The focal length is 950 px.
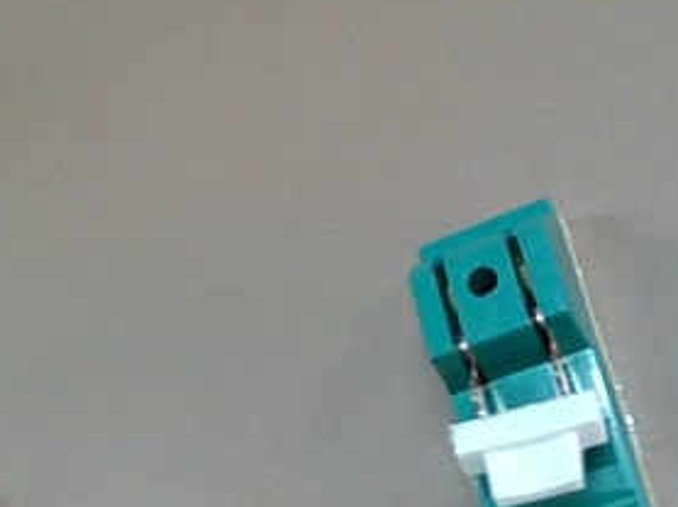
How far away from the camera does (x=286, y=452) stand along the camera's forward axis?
31.6 cm

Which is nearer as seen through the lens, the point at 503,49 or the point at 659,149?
the point at 659,149

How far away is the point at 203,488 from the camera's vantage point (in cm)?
32.4

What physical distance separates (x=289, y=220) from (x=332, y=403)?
0.072 meters

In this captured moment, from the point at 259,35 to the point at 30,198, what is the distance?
0.119 metres

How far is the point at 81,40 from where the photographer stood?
427 millimetres

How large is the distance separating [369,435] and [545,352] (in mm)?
77

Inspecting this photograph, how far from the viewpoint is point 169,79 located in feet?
1.302

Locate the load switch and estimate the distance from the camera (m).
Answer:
[540,415], 0.229 m

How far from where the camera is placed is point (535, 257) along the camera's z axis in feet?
0.826

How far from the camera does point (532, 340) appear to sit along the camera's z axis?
0.813ft

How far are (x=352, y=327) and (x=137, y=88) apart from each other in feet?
0.493

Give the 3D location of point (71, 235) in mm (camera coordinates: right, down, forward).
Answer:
(-108, -7, 391)

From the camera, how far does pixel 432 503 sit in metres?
0.288

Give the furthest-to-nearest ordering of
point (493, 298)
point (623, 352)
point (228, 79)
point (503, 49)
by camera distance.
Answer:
point (228, 79) > point (503, 49) > point (623, 352) > point (493, 298)

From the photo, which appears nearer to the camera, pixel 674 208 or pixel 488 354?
pixel 488 354

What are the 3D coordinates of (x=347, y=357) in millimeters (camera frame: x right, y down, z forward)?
(3, 35, 319)

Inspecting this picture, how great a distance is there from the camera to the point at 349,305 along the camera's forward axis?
32.5 cm
